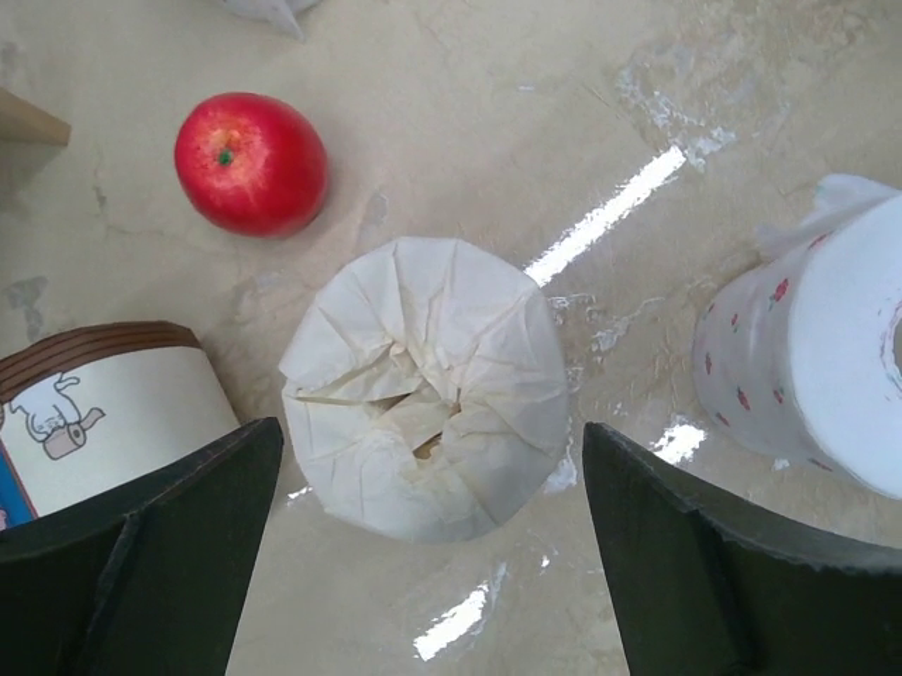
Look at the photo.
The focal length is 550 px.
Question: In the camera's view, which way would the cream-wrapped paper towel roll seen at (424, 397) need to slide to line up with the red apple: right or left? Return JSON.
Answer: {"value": "left"}

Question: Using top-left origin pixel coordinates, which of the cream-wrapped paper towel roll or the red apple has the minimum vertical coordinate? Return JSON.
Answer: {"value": "the red apple"}

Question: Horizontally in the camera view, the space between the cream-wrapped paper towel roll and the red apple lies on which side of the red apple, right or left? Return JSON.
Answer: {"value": "right"}

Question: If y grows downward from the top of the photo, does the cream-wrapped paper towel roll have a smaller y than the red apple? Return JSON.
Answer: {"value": "no"}

